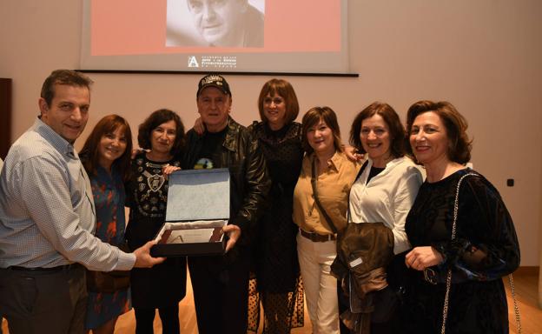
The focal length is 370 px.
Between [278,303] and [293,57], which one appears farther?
[293,57]

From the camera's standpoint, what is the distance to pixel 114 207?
2127 millimetres

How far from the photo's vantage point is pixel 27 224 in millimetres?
1476

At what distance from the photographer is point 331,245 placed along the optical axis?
2.28 meters

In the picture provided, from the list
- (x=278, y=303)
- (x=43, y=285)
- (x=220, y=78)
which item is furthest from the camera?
(x=278, y=303)

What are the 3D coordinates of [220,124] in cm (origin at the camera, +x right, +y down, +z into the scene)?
(-29, -24, 214)

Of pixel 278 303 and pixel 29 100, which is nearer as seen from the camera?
pixel 278 303

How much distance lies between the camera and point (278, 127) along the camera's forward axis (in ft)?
8.45

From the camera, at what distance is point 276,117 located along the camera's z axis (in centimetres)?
252

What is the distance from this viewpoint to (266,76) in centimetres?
445

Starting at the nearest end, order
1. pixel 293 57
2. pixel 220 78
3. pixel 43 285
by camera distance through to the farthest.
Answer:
pixel 43 285 → pixel 220 78 → pixel 293 57

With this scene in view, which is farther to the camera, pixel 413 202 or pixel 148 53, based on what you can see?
pixel 148 53

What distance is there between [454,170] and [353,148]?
2.87 feet

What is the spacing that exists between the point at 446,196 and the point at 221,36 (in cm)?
360

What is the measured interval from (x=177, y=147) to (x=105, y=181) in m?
0.44

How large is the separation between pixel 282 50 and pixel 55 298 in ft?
11.9

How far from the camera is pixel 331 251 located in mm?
2279

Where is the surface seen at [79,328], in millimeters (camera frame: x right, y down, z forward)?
(-901, 758, 1757)

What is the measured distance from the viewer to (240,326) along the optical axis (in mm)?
2055

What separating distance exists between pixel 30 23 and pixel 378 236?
15.7 ft

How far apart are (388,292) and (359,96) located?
10.5 ft

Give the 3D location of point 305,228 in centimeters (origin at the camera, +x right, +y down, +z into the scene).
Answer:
(22, 39, 235)

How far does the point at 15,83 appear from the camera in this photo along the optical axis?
4492mm
